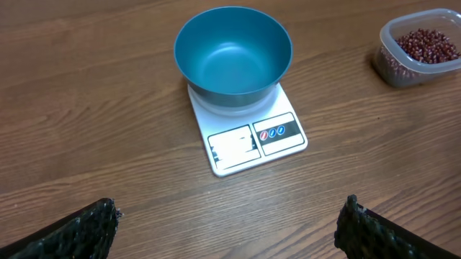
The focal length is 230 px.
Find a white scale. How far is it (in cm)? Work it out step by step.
Pixel: (253, 134)
Edges: (201, 133), (290, 104)
Apparent size = √((290 − 201)² + (133 − 104)²) = 94 px
True size ≈ 15.1 cm
Distance = focal length × true size / apparent size = 230 × 15.1 / 94 = 36.9 cm
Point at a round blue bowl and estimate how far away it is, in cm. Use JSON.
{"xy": [234, 46], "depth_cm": 40.2}
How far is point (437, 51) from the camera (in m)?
0.405
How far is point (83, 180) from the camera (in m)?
0.345
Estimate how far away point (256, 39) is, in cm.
39.0
